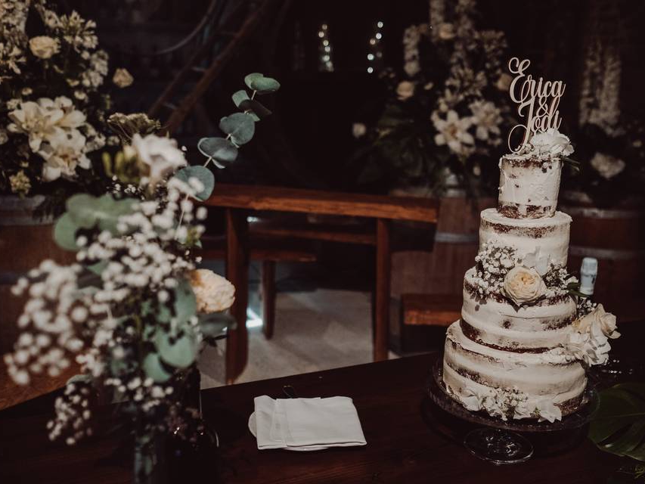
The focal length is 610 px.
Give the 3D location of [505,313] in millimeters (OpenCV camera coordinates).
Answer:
(457, 178, 1516)

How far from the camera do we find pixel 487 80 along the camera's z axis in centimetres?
353

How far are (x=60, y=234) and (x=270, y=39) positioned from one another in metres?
4.61

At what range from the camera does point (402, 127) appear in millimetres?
3544

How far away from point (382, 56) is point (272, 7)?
1.12 metres

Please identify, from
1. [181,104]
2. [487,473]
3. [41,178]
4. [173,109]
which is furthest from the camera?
[173,109]

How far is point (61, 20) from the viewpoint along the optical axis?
2517mm

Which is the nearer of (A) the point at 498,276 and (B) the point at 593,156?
(A) the point at 498,276

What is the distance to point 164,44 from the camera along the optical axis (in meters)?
8.49

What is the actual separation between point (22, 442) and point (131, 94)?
692cm

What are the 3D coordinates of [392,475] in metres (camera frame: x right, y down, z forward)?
(0.16, 0.54, 1.41)

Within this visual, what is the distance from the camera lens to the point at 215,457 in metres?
1.26

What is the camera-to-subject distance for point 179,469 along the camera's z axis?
1.18m

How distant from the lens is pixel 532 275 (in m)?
1.44

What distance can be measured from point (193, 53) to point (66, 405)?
506 cm

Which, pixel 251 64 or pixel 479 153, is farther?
pixel 251 64

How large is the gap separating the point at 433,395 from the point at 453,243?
1.93 metres

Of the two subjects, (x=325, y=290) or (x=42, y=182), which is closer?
(x=42, y=182)

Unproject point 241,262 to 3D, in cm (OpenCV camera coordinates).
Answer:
(-42, 11, 321)

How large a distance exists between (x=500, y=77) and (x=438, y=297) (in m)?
1.36

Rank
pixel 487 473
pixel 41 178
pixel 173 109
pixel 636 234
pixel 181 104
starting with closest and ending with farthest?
pixel 487 473, pixel 41 178, pixel 636 234, pixel 181 104, pixel 173 109

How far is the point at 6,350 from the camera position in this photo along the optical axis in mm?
2533

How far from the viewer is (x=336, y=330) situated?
4.00 metres
